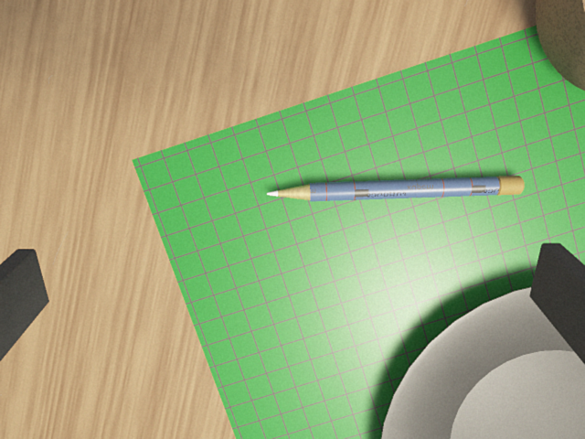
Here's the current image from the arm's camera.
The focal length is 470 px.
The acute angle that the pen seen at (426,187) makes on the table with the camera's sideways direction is 2°.
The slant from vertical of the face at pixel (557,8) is 5°.
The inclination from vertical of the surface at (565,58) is 8°.
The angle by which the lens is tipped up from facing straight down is 9°.
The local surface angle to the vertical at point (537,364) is 90°.
